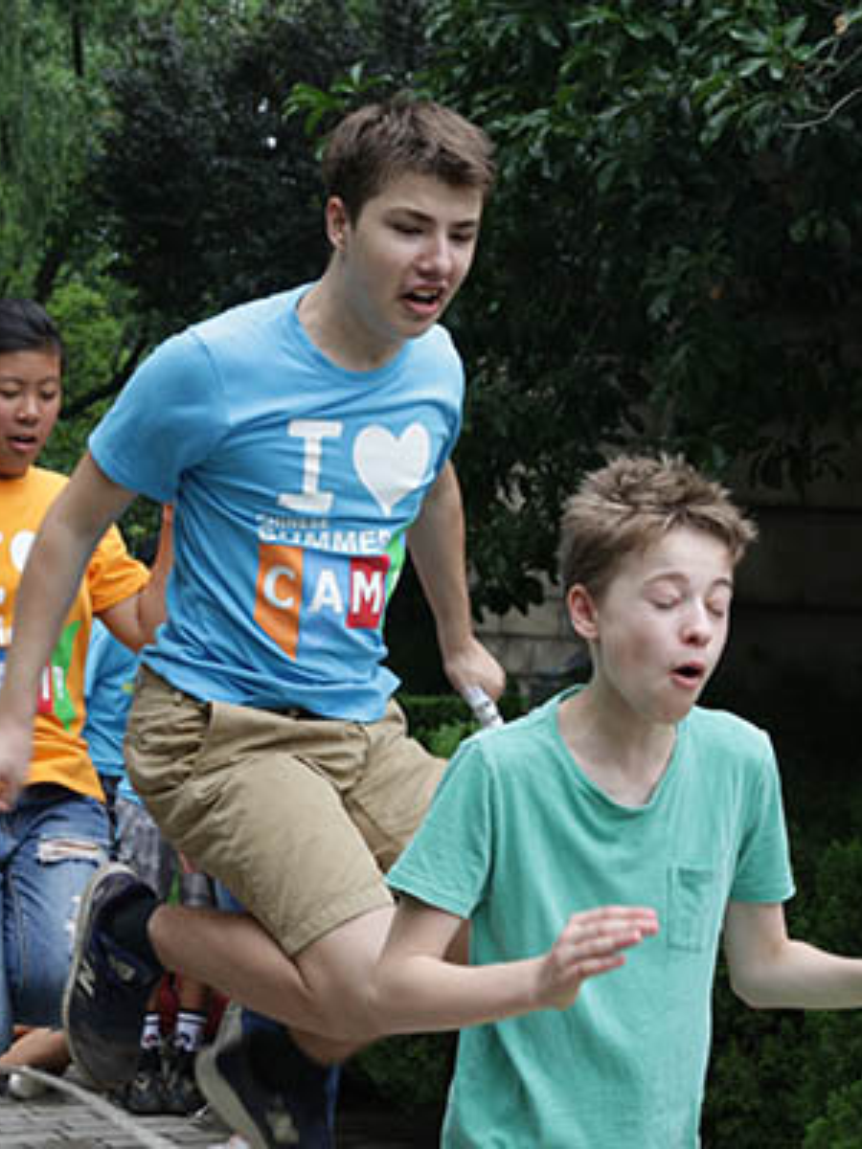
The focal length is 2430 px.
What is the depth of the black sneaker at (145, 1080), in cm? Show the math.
Edge pixels: (146, 1049), (146, 1115)
True size parallel to the image plane ≈ 23.0 cm
Apparent size = 1115 - 1049 = 66 px
Distance = focal length * true size / apparent size = 2430 * 23.0 / 66 = 846.8 cm
